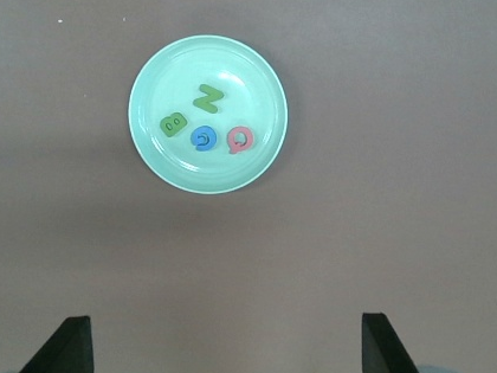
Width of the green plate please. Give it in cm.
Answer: 19.7 cm
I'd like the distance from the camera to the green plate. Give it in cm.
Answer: 59.1 cm
